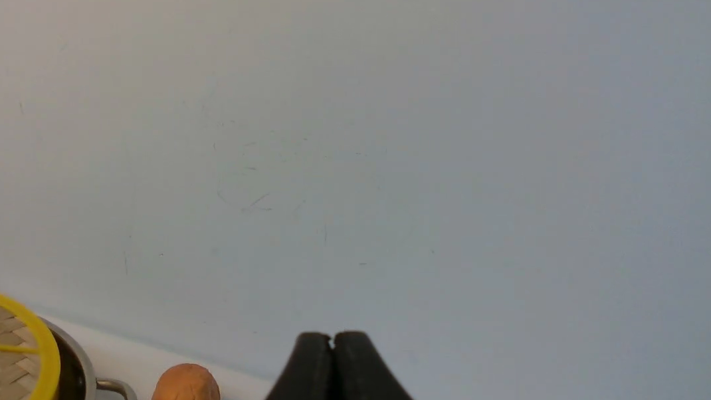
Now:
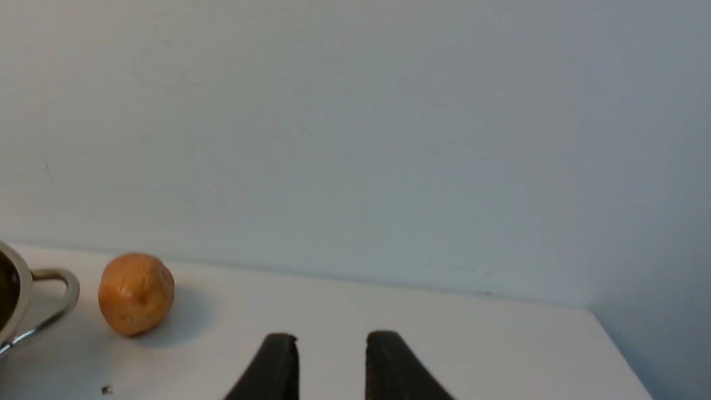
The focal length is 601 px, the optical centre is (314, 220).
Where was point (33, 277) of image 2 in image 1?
[97, 385]
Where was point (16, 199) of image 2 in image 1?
[92, 285]
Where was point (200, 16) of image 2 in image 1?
[286, 159]
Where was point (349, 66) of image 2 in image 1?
[416, 223]
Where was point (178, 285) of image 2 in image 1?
[223, 399]
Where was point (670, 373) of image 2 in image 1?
out of view
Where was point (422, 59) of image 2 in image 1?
[486, 229]
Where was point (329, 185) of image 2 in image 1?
[381, 324]
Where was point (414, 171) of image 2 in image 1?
[464, 326]
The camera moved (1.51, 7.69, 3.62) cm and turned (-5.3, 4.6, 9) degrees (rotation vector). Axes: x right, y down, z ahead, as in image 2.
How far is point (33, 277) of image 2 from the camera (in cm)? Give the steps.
Match in image 1: (97, 385)
Lens distortion: small
With the camera's turn undone = (97, 385) rotated by (5.3, -4.6, -9) degrees = (72, 366)
Shift in y = 366 - 277 = 89 px
Pixels from centre = 366 - 220 = 146 px
Depth = (focal length · move down - pixels from centre · move ahead) / shift = (601 · 7.69 - 146 · 3.62) / 89 = (4621.69 - 528.52) / 89 = 4093.17 / 89 = 46.0 cm
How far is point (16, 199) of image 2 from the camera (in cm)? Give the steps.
Match in image 1: (92, 285)
Lens distortion: small
With the camera's turn undone = (92, 285) rotated by (5.3, -4.6, -9) degrees = (47, 269)
Shift in y = 269 - 199 = 70 px
Pixels from centre = 269 - 220 = 49 px
Depth = (focal length · move down - pixels from centre · move ahead) / shift = (601 · 7.69 - 49 · 3.62) / 70 = (4621.69 - 177.38) / 70 = 4444.31 / 70 = 63.5 cm
